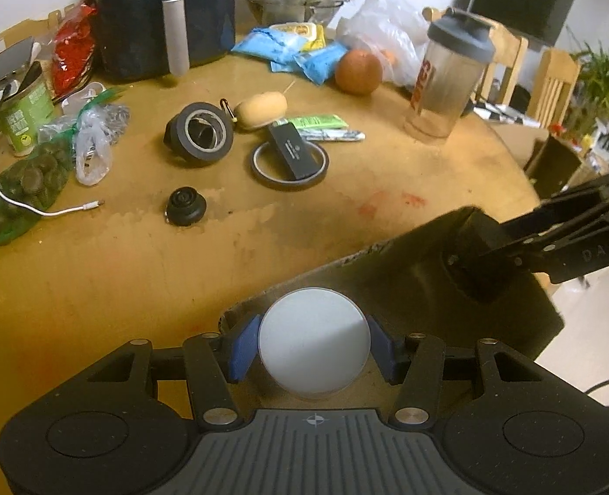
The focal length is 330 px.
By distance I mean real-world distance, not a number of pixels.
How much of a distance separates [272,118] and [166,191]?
157 mm

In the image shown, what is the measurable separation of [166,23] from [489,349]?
51.6 cm

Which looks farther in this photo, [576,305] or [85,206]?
[576,305]

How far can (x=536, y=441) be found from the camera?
0.043m

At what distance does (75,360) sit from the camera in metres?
0.215

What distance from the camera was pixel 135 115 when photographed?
0.406 metres

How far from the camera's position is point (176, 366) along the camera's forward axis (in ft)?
0.297

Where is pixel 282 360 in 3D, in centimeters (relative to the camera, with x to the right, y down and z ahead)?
(-1.0, 4.9, 13.5)

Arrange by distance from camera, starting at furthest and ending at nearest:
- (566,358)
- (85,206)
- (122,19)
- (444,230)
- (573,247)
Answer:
(566,358) > (122,19) > (85,206) > (444,230) > (573,247)

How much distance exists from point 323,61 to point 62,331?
0.529m

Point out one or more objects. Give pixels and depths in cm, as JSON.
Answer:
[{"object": "white bottle", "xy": [313, 343], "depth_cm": 13.7}, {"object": "box", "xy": [405, 269], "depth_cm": 28.7}]

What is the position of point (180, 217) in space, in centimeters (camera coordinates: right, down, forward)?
(-11.9, -2.9, 29.5)

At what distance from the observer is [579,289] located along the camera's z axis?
1.226 m

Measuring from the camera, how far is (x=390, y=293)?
11.08 inches

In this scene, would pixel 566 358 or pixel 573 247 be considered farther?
pixel 566 358

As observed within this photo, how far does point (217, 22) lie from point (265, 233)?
423mm

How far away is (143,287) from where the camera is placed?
263 millimetres

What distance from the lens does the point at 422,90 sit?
0.379 m
